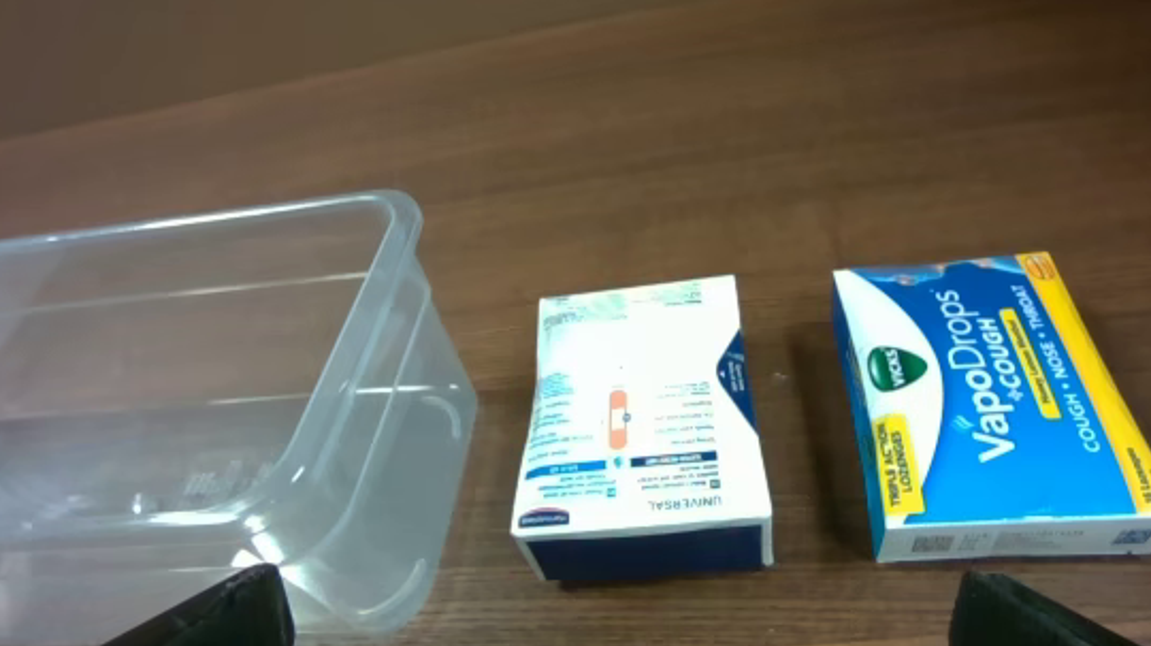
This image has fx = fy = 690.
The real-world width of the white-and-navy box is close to 3 inches.
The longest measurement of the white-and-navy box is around 4 inches.
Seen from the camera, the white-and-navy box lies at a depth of 9 inches.
